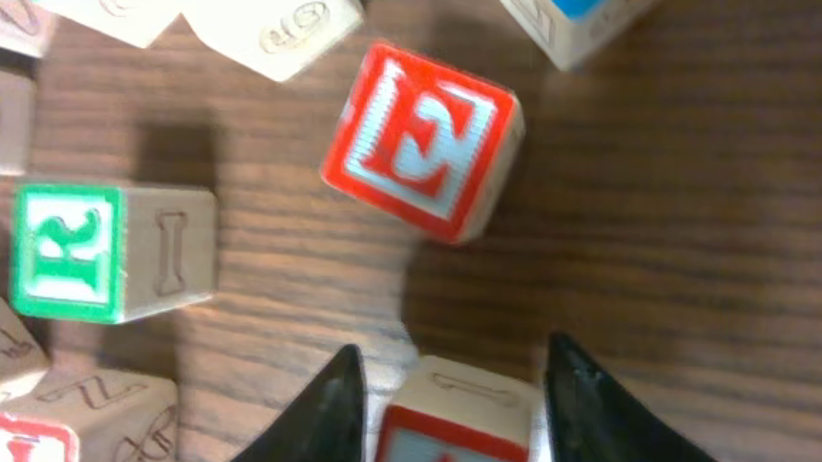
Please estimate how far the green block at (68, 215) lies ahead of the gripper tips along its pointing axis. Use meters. 0.020m
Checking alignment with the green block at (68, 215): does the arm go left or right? Left
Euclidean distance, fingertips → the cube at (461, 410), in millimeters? 8mm
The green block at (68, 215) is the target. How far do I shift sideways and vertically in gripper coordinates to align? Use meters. Left 0.083m and up 0.028m
